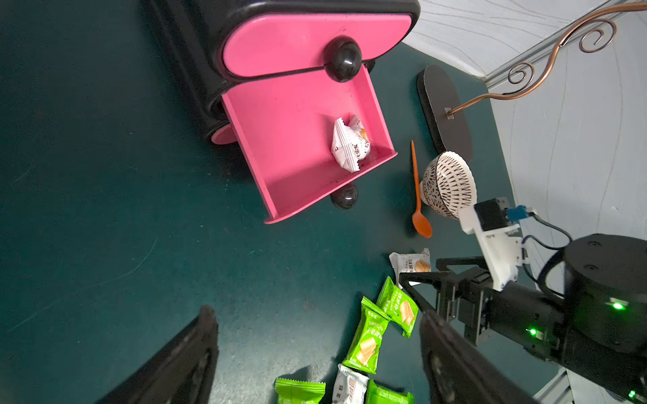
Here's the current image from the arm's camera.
Out of point x=416, y=207 and point x=556, y=206, which is closer in?
point x=416, y=207
closer to camera: point x=160, y=140 or point x=580, y=161?
point x=160, y=140
Estimate how far from the lens point x=300, y=15 is.
~136 millimetres
distance camera point x=438, y=47
~539 millimetres
Work out how far point x=102, y=285 is from the camera's viewpoint.
~194 millimetres
need distance point x=160, y=140 to point x=556, y=206
~810 millimetres
